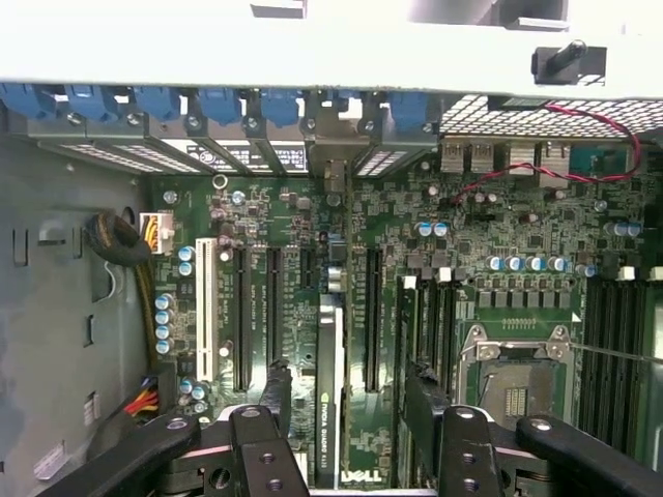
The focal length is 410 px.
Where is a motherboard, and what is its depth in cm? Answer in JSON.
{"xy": [342, 287], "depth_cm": 19.0}
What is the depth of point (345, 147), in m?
0.148
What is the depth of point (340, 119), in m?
0.142
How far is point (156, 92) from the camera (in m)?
0.126
